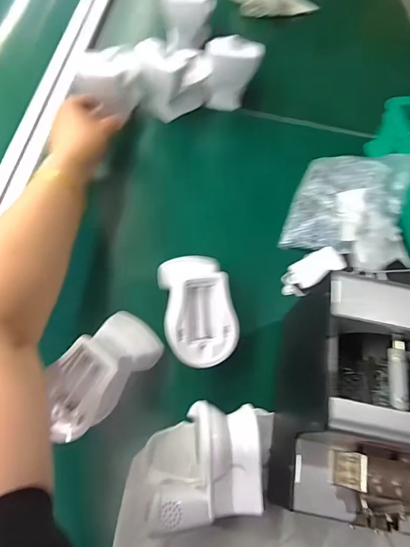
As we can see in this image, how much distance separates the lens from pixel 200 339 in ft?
1.222

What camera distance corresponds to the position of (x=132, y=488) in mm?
355

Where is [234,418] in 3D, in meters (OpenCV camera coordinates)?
(0.026, 0.132, 0.351)

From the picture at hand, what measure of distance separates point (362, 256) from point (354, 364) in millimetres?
151

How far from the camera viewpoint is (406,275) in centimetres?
46.8

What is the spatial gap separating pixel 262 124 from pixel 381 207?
8.53 inches

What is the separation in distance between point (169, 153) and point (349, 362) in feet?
1.159

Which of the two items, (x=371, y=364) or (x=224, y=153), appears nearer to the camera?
(x=371, y=364)

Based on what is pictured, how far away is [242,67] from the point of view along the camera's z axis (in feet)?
1.650

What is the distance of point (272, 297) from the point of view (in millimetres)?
463

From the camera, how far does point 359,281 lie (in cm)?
30.8

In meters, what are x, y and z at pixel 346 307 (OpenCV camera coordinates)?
(0.110, 0.026, 0.300)

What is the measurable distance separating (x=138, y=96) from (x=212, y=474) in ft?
1.545

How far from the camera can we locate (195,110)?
1.839 feet

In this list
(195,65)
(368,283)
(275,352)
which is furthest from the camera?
(195,65)

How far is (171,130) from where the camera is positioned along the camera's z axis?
0.543 meters

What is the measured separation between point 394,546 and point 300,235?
328mm

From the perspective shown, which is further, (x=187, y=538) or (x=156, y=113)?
(x=156, y=113)

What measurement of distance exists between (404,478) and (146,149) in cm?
46.0

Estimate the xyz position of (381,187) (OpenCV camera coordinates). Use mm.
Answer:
(208, -101, 454)

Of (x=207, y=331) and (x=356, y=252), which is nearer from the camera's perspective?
(x=207, y=331)

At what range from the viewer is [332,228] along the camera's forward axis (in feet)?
1.593

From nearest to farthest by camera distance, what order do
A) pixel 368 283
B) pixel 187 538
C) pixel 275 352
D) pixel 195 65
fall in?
pixel 368 283 < pixel 187 538 < pixel 275 352 < pixel 195 65
